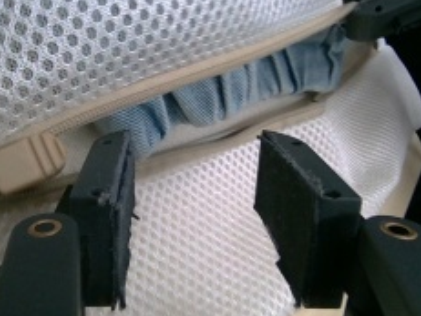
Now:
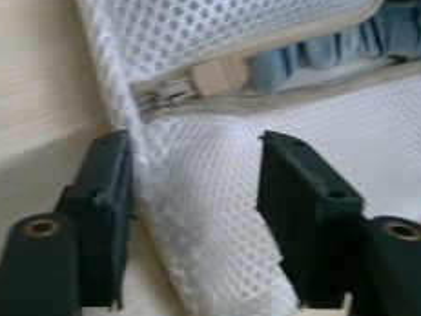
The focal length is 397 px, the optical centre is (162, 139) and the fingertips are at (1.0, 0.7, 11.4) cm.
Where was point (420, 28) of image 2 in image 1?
[331, 61]
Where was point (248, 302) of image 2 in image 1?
out of view
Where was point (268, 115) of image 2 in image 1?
[140, 184]
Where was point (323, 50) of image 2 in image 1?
[200, 102]
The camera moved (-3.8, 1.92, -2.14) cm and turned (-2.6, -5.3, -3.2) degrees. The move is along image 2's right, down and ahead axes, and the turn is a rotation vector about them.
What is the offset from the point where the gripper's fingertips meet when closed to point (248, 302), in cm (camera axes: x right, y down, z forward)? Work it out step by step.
Match in image 1: out of view, so can't triangulate
Estimated depth ≈ 11.0 cm
Right of the camera = (x - centre x) × depth / focal length = (248 - 162) × 11.0 / 397 = 2.4 cm
Down from the camera = (y - centre y) × depth / focal length = (302 - 139) × 11.0 / 397 = 4.5 cm
From the fingertips = (right, down, depth) - fingertips = (2.4, 4.5, 11.0) - (1.0, 0.7, 11.4) = (1.4, 3.8, -0.4) cm
Between the fingers? no
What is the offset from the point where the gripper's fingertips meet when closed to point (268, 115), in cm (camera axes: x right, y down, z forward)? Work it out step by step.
Match in image 1: (140, 184)
Lens distortion: small
With the camera's turn undone = (140, 184) rotated by (2.6, 5.3, 3.2) degrees = (175, 166)
Disparity in x = 175 - 268 = -93 px
Pixels from centre = 175 - 162 = 13 px
Depth = (focal length × move right - pixels from centre × move ahead) / disparity = (397 × (-3.8) - 13 × (-2.14)) / (-93) = (-1508.6 - (-27.82)) / (-93) = -1480.78 / (-93) = 15.9 cm
Right of the camera = (x - centre x) × depth / focal length = (268 - 162) × 15.9 / 397 = 4.2 cm
Down from the camera = (y - centre y) × depth / focal length = (115 - 139) × 15.9 / 397 = -1.0 cm
From the fingertips = (right, down, depth) - fingertips = (4.2, -1.0, 15.9) - (1.0, 0.7, 11.4) = (3.2, -1.7, 4.5) cm
Between the fingers? no
